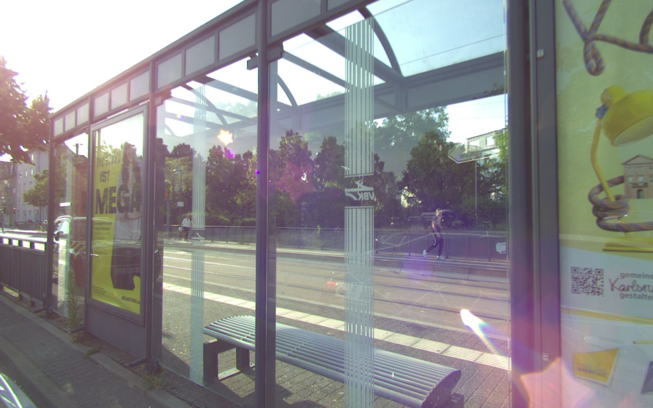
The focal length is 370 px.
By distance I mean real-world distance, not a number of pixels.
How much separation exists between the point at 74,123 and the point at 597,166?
15.7 ft

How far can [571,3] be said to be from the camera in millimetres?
1226

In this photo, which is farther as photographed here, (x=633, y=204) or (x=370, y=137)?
(x=370, y=137)

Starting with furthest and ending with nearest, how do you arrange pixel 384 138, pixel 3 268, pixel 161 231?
pixel 3 268 → pixel 161 231 → pixel 384 138

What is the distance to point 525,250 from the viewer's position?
12.0 metres

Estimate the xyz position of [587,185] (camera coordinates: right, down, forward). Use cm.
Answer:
(78, -5, 116)

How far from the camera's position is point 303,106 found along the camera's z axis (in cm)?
204

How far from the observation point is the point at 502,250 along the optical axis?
12433mm

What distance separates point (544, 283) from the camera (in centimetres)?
915

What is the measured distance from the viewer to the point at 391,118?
1.73 metres

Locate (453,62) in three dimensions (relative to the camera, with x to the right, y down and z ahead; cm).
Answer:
(52, -57, 158)

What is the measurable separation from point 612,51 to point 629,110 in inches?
7.2

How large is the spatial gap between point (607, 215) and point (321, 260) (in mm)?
12550

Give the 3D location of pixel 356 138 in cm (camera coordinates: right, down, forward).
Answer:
(13, -29, 170)

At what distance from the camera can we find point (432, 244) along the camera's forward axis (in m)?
12.5

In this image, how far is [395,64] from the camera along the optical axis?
161cm

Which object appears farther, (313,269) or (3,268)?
(313,269)

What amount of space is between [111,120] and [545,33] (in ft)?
12.0

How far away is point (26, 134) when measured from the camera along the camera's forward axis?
10274 millimetres

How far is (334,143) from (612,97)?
1116 millimetres

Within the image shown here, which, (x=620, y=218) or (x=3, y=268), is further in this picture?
(x=3, y=268)

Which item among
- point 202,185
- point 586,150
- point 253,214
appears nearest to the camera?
point 586,150

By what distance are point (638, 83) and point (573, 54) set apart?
0.64ft
